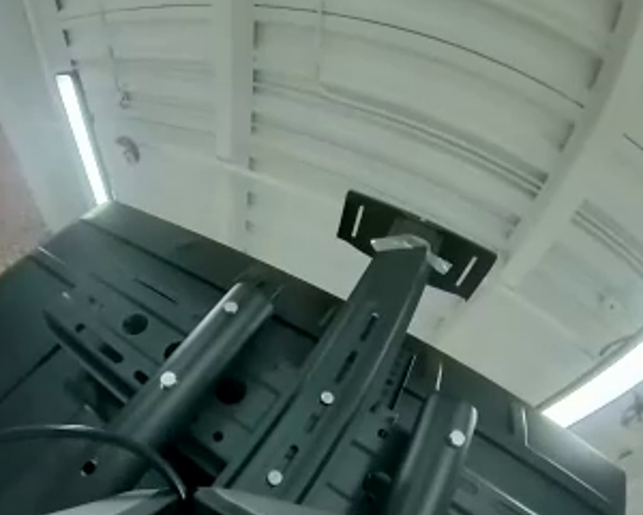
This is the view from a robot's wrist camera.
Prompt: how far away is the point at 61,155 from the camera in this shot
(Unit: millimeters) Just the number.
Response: 2471

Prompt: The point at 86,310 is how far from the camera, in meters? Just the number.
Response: 0.302

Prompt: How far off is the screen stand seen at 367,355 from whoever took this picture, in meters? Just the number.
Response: 0.338

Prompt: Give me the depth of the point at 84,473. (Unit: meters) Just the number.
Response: 0.145

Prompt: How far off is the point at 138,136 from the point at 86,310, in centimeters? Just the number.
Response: 227.9

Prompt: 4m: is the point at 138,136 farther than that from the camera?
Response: nope

